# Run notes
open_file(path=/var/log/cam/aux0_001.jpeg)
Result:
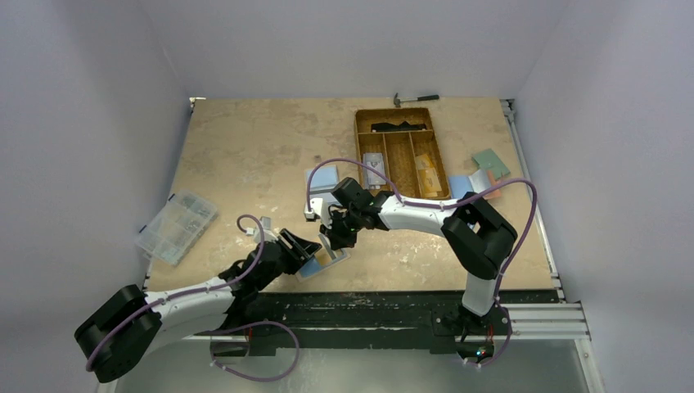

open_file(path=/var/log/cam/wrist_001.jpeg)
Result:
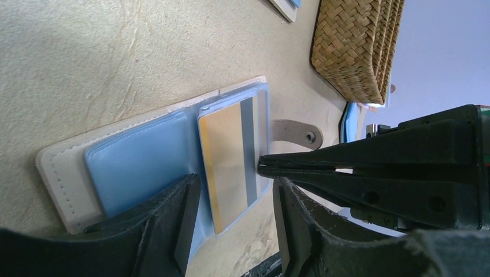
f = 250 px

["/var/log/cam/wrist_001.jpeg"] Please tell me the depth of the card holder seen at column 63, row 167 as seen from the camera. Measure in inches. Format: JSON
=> {"value_in": 4}
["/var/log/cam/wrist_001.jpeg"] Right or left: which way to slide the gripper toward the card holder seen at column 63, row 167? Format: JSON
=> {"value": "left"}
